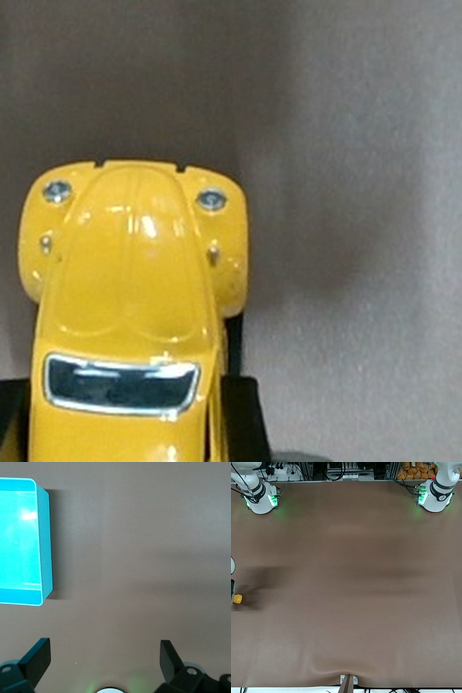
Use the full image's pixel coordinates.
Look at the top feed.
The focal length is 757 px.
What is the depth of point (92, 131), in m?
0.161
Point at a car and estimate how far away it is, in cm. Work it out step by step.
Pixel: (129, 394)
Edge pixels: (31, 382), (217, 382)
Apparent size = 217 − 31 = 186 px
Physical size ≈ 3.3 cm
Depth = focal length × physical size ÷ apparent size = 757 × 3.3 ÷ 186 = 13.4 cm
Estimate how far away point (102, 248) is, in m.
0.138
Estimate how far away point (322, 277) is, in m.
0.162
